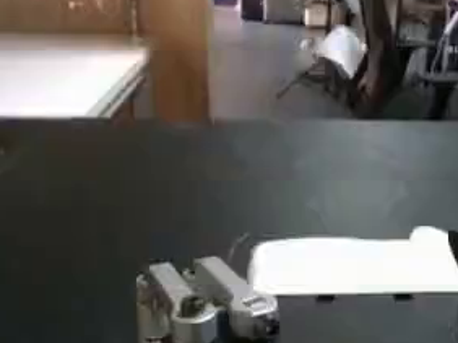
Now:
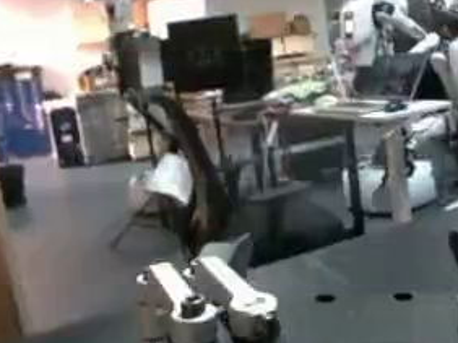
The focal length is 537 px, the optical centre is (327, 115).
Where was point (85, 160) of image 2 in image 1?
[264, 16]
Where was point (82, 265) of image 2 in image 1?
[248, 107]
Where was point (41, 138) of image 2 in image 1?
out of view
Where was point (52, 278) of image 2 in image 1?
[223, 111]
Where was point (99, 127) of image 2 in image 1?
out of view
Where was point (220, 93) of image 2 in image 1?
out of view
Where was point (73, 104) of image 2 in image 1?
out of view
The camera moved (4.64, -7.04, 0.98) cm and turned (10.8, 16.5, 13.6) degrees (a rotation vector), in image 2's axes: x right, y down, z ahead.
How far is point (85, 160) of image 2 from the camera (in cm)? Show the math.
In image 1: (264, 16)
Lens distortion: small
With the camera's turn undone = (264, 16) rotated by (-10.8, -16.5, -13.6) degrees = (89, 152)
Disparity in y = 152 - 160 = -8 px, too small to triangulate
Estimated depth ≈ 583.3 cm
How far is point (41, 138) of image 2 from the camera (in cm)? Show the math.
In image 1: out of view, so can't triangulate
Estimated depth ≈ 587.3 cm
